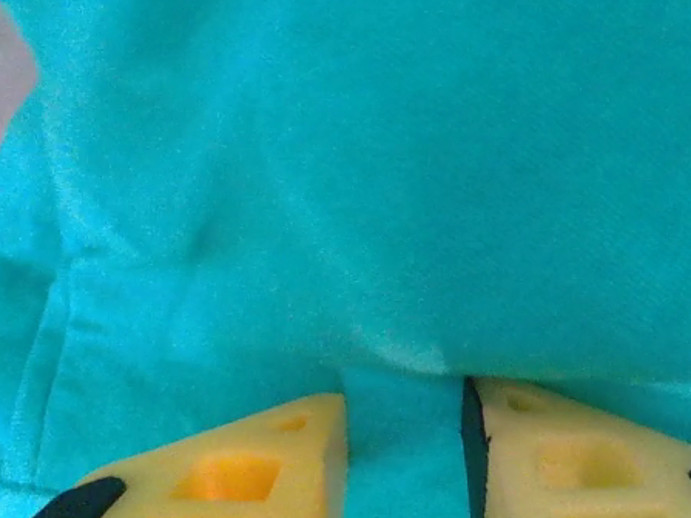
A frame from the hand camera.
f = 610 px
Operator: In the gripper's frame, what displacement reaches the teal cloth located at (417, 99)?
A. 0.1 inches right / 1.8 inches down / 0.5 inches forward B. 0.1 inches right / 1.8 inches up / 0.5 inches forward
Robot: B
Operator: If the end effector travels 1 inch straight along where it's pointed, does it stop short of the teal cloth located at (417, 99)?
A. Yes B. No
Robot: B
